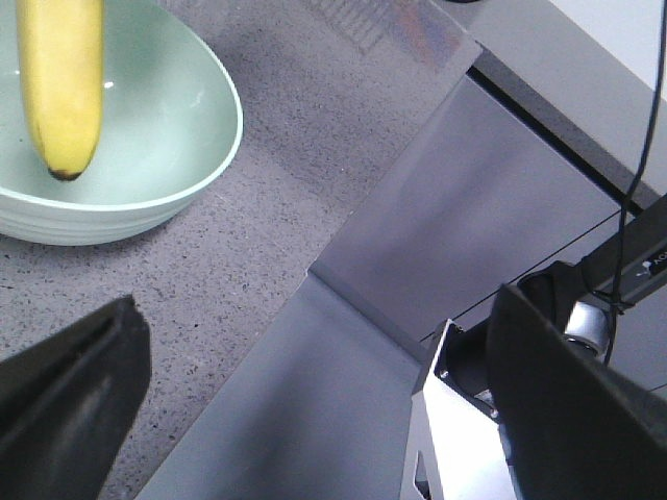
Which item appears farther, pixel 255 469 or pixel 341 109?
pixel 255 469

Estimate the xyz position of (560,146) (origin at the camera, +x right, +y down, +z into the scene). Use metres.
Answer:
(0.420, -0.150, 0.958)

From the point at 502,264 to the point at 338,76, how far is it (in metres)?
0.708

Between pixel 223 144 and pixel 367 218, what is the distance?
3.048 ft

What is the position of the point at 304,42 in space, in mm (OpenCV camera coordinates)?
(-36, -225, 624)

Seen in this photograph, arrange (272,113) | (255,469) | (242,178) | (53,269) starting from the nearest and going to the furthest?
1. (53,269)
2. (242,178)
3. (272,113)
4. (255,469)

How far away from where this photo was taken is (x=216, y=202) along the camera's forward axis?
0.414m

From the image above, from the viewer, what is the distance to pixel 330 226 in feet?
1.526

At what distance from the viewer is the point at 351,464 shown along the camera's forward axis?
48.48 inches

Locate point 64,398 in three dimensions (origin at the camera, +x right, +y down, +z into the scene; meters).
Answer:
(-0.039, 0.025, 0.074)

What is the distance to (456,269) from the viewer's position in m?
1.224

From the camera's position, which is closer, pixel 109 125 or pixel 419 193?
pixel 109 125

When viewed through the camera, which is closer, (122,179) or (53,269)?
(53,269)

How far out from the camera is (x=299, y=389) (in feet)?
4.188

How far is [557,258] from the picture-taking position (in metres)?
1.085

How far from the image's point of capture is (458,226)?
1148 millimetres

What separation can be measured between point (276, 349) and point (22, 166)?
1037mm

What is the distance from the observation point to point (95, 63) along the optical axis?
264 mm

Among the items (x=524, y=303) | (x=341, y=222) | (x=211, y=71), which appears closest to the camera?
(x=524, y=303)

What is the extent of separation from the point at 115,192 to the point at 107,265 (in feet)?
0.176

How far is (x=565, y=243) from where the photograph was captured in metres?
1.053

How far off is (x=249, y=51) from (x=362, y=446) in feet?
3.404

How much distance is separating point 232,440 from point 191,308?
88.6cm
